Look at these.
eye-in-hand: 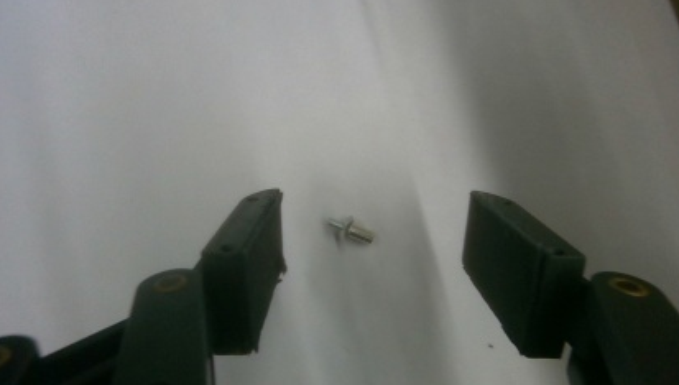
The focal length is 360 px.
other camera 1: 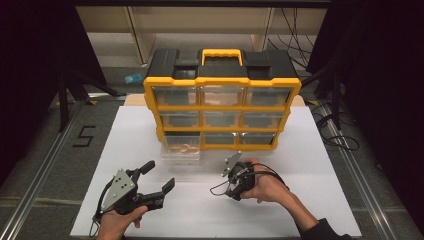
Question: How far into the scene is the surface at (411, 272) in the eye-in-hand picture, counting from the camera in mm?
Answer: 125

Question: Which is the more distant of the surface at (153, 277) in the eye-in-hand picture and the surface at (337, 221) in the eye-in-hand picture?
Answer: surface at (337, 221) in the eye-in-hand picture

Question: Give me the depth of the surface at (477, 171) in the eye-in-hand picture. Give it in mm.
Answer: 129

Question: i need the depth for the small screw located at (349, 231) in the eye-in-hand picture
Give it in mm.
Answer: 125

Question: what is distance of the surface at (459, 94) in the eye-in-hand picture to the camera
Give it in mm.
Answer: 132

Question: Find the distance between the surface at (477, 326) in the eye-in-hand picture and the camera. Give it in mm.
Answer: 123

